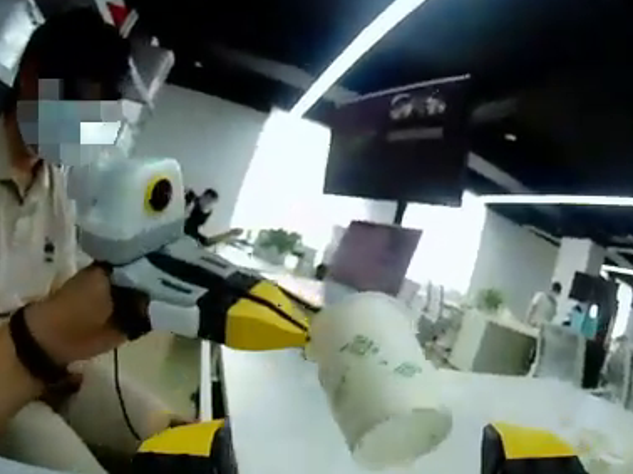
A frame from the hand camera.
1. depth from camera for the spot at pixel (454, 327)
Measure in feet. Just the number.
14.5
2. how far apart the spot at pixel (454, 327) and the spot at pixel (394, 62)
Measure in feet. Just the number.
11.2
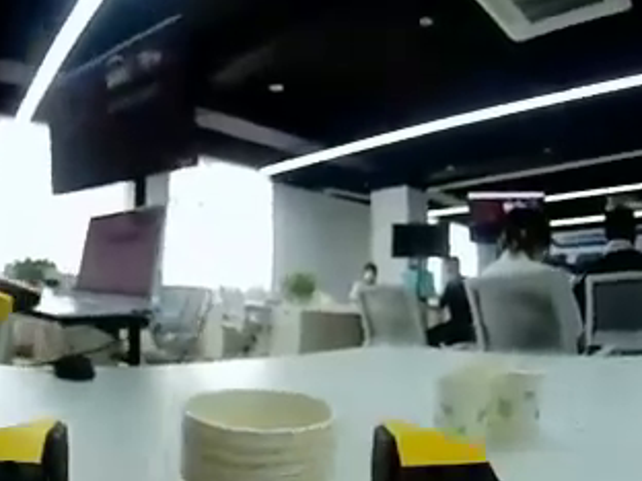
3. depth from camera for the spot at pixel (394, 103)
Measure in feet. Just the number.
13.8
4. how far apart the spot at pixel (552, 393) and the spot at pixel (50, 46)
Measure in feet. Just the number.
12.8
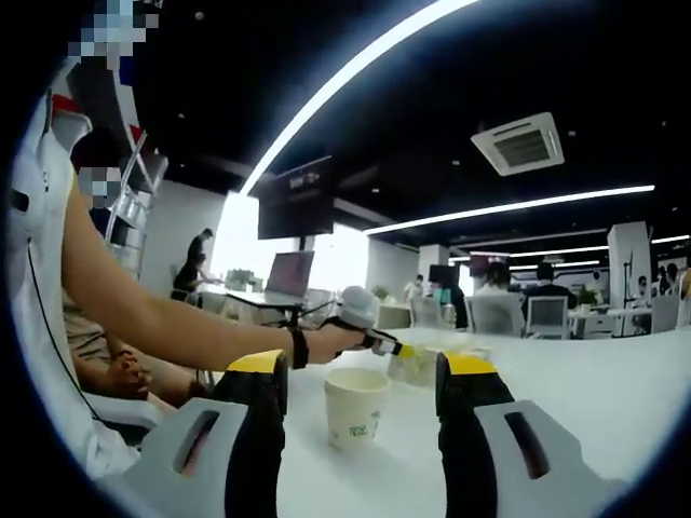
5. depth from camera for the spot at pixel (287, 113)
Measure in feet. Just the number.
7.8
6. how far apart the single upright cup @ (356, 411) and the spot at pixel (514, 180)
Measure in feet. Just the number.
12.3
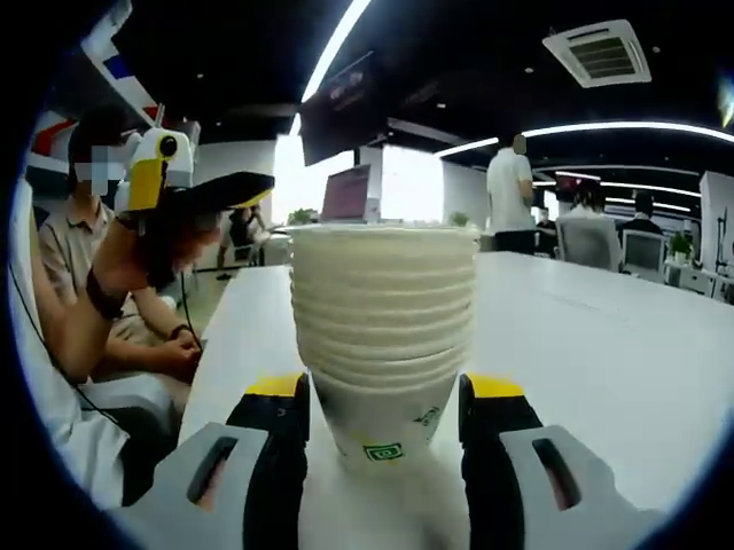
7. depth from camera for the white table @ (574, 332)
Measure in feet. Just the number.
0.8
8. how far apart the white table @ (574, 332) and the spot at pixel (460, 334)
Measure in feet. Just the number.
1.0
